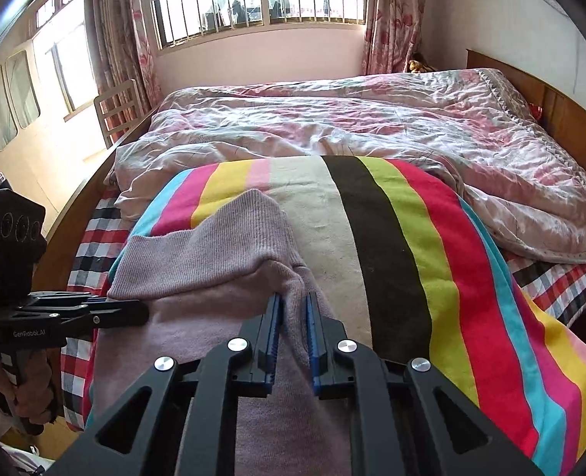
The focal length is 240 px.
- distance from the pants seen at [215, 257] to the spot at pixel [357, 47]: 76.9 in
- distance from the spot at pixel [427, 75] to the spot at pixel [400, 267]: 53.0 in
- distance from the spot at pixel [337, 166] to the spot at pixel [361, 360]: 8.7 in
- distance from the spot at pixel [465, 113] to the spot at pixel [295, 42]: 49.7 in
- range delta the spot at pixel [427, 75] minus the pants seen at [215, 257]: 30.2 in
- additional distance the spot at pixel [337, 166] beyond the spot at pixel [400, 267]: 3.7 in
